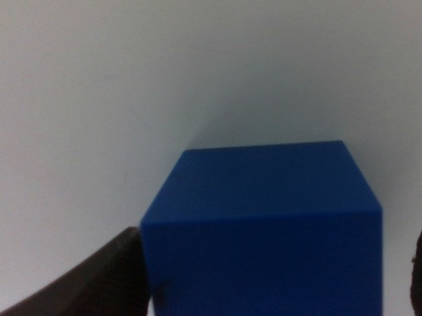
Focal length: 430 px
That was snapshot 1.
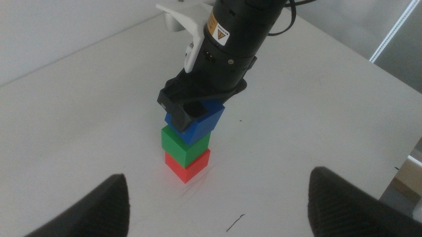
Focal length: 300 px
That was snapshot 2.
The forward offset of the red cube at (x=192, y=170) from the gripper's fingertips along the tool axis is 30.8 centimeters.
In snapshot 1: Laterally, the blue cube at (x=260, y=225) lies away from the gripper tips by 0.6 centimeters left.
